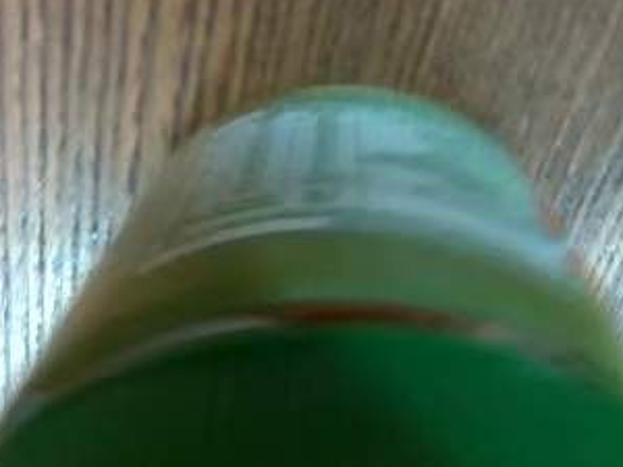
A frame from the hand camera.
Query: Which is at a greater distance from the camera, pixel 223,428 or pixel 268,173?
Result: pixel 268,173
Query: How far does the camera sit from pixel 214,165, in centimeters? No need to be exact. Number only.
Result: 10
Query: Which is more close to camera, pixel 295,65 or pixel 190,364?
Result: pixel 190,364
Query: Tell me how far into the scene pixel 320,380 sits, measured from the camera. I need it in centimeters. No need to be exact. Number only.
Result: 7
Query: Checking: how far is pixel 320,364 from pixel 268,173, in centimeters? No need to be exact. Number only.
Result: 3
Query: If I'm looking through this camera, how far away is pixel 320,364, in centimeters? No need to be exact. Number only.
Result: 7
